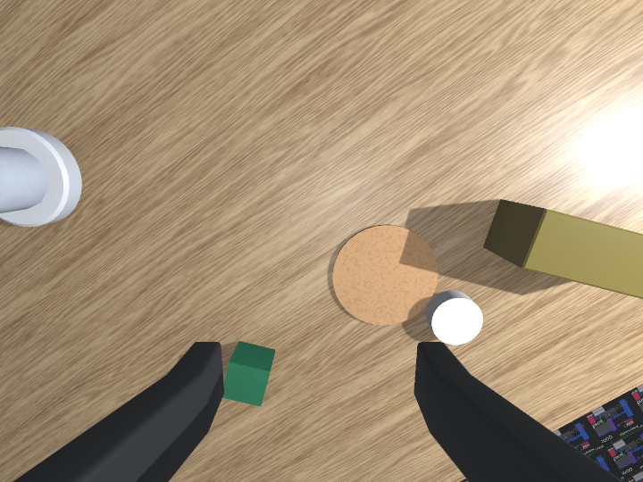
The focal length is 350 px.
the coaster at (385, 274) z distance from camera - 35 cm
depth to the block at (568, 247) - 27 cm
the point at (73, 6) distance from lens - 30 cm
